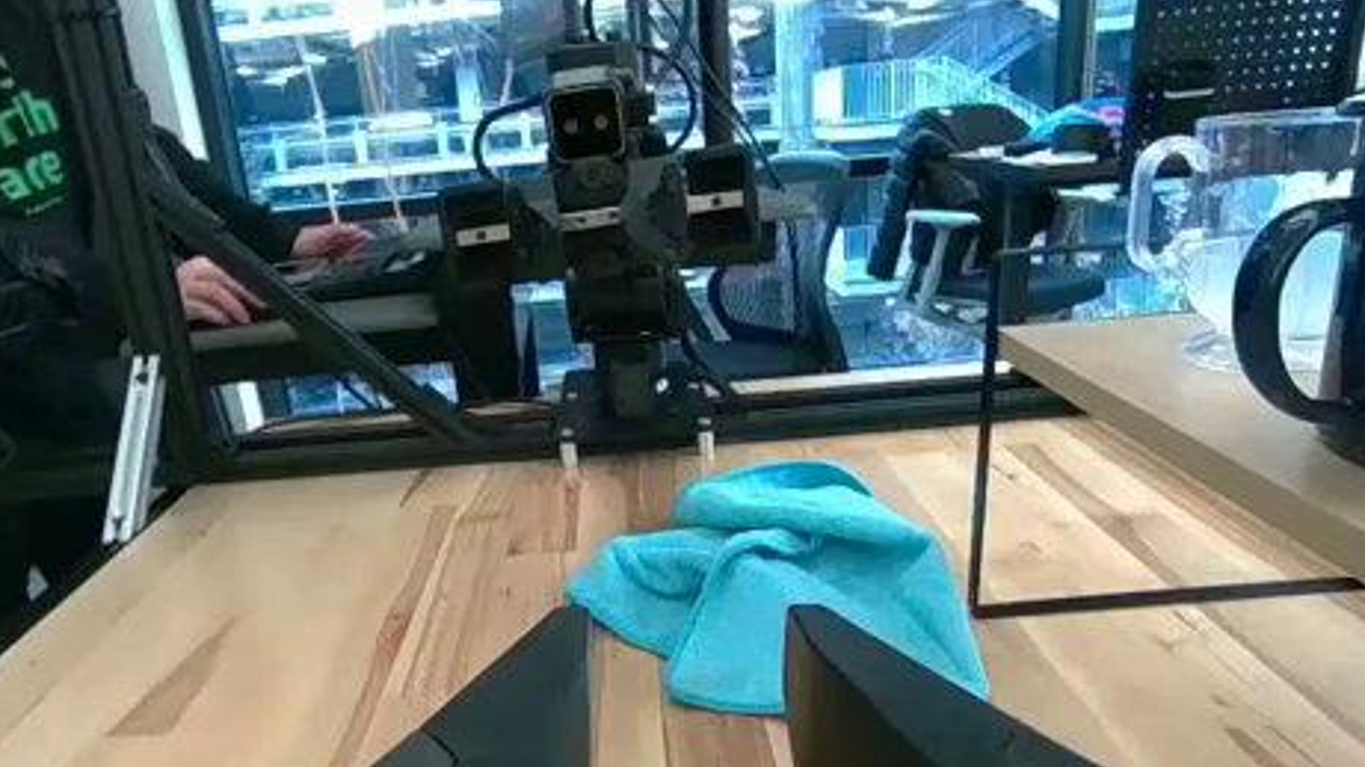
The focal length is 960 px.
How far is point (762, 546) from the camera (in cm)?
50.7
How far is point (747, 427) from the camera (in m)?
0.789
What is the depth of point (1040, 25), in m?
3.438
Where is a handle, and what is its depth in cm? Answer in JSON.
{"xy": [1197, 152], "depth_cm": 32.4}
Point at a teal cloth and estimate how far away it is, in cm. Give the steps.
Location: (789, 540)
Edge pixels: (576, 603), (951, 575)
Apparent size = √((951 − 576)² + (603 − 575)²) = 376 px
Physical size ≈ 19.2 cm
Distance = focal length × physical size ÷ apparent size = 960 × 19.2 ÷ 376 = 49.0 cm
